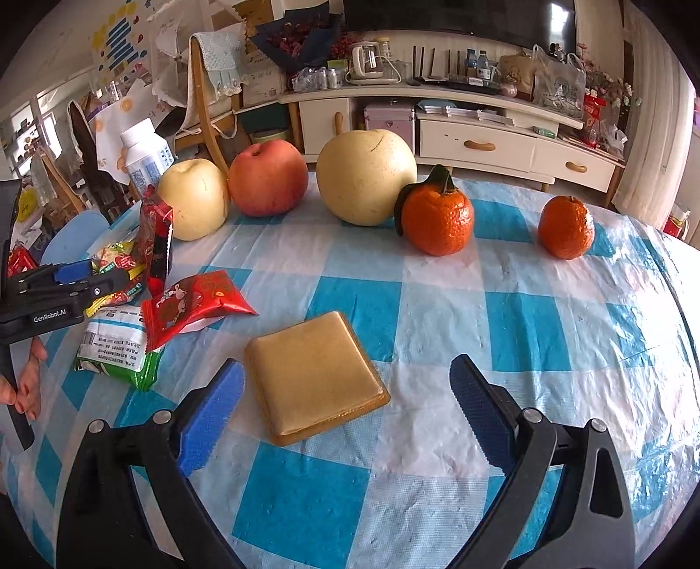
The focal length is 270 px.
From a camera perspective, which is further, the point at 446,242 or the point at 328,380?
the point at 446,242

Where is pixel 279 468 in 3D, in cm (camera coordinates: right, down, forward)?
(-3.1, 8.7, 10.2)

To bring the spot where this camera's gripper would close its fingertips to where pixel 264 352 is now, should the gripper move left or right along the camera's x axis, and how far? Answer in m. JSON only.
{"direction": "left", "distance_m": 0.044}

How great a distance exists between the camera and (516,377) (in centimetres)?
11.7

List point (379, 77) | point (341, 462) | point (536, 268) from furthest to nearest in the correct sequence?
point (379, 77) → point (536, 268) → point (341, 462)

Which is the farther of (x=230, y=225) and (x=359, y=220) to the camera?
(x=230, y=225)

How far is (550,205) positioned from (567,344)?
11.1cm

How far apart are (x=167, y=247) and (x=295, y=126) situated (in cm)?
124.0

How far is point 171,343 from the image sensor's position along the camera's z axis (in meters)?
0.156

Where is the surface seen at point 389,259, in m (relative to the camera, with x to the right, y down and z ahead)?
(0.030, -0.018, 0.186)

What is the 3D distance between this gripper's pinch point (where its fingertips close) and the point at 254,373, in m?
0.051

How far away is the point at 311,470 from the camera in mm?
101

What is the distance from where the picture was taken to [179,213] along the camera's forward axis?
0.198 meters

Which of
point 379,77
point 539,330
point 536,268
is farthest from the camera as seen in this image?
point 379,77

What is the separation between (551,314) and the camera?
137 mm

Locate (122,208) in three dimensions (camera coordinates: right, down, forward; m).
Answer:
(-1.255, -0.431, 1.070)

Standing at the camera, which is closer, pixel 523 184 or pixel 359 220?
pixel 359 220

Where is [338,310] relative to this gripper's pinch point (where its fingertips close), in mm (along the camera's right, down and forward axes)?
(-6, -21, 33)

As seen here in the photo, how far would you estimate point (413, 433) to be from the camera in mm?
108

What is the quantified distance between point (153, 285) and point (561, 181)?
64.36 inches

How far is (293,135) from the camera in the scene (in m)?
1.233

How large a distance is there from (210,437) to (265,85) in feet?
5.015

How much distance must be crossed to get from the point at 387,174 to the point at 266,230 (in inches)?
4.64

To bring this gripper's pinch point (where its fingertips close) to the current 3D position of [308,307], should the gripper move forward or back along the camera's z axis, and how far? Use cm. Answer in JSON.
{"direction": "forward", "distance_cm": 3.7}

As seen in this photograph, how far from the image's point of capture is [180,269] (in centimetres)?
21.0

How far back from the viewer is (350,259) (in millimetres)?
191

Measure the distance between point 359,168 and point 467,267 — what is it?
10.1 centimetres
